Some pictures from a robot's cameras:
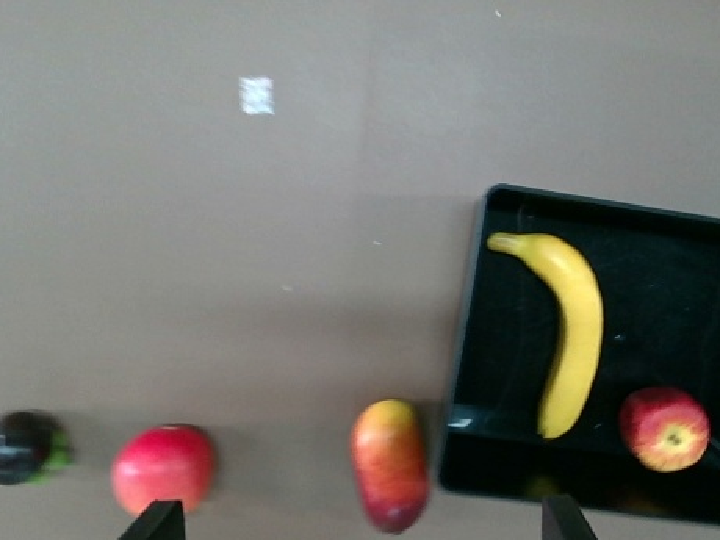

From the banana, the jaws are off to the left as seen in the photo.
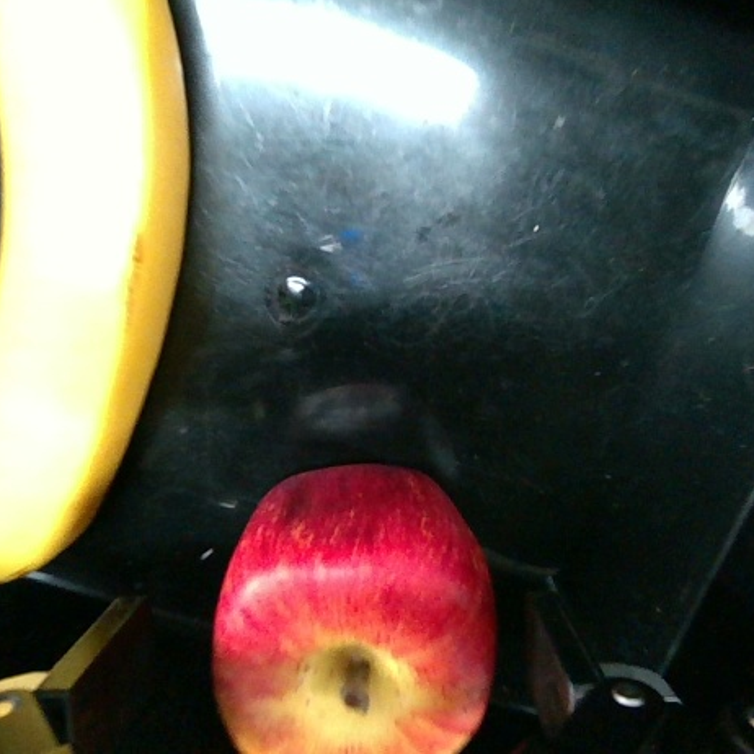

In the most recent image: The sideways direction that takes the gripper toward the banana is left.
